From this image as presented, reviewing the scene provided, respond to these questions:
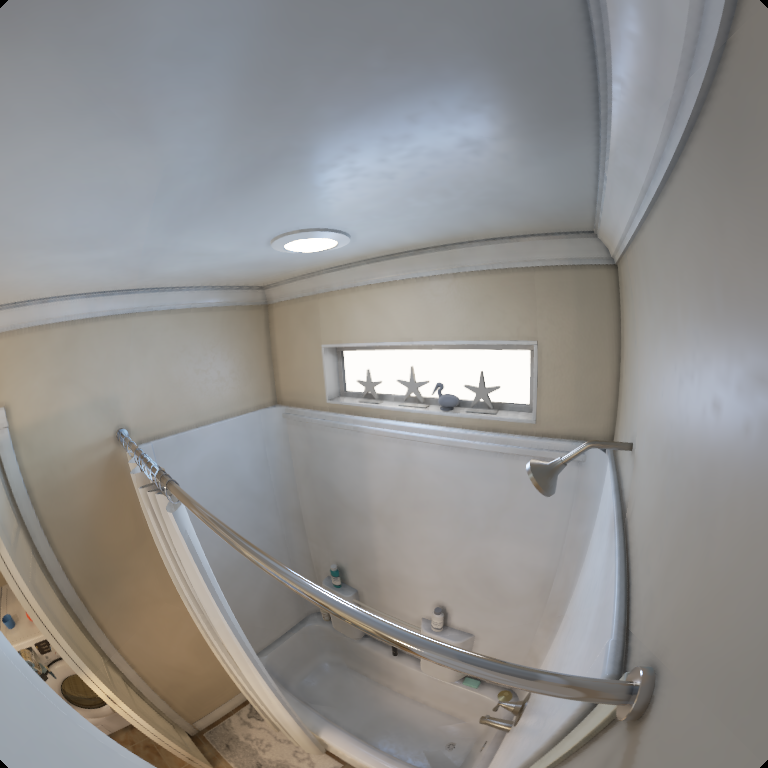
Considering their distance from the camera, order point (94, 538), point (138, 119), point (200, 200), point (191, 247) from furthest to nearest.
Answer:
point (94, 538)
point (191, 247)
point (200, 200)
point (138, 119)

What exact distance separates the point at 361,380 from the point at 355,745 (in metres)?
1.834

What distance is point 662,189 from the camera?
234 millimetres

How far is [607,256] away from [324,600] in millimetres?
1004

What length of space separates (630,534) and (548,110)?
24.59 inches

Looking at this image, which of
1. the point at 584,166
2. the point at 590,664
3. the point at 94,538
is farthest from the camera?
the point at 94,538

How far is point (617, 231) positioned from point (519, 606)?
133.8 cm

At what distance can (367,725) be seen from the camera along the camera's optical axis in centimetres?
114.6

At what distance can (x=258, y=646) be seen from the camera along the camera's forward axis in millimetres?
1436

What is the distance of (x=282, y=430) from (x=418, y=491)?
78.8 centimetres

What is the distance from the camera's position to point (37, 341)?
0.666m

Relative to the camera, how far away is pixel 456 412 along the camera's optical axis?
3.618 feet

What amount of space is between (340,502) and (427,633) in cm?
79.7

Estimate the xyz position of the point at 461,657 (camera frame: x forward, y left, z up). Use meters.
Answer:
(0.219, -0.072, -0.253)

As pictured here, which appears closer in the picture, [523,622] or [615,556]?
[615,556]

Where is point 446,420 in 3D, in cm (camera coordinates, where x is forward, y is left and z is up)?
(112.1, -22.0, -12.8)

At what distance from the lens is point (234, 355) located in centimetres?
142.8

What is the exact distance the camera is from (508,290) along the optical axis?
3.007 ft

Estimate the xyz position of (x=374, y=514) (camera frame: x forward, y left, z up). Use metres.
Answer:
(1.365, 0.042, -0.581)

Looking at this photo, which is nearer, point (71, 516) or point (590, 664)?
point (590, 664)

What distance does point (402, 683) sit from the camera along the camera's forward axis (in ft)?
4.609

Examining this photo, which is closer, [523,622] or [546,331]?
[546,331]

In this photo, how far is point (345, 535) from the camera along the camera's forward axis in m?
1.512
